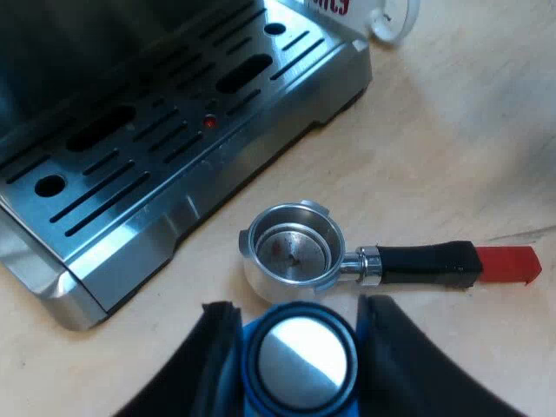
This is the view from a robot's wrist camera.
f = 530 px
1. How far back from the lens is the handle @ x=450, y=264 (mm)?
351 millimetres
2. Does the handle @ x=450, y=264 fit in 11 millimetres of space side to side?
no
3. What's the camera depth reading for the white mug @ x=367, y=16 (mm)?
504 millimetres
